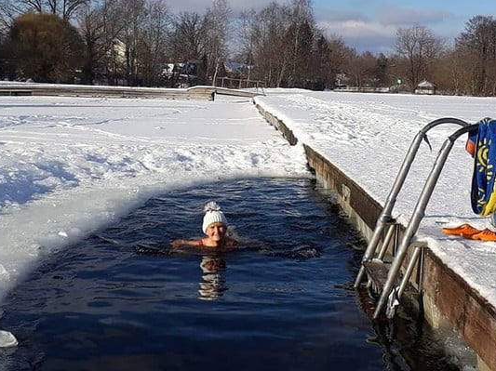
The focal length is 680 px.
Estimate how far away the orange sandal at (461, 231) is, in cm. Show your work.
Edges: (443, 227), (478, 232)
Real span ~ 27.1 cm
Span in pixels = sqrt((478 - 443)**2 + (232 - 227)**2) = 35 px
Depth = focal length * real span / span in pixels = 680 * 27.1 / 35 = 526.5 cm
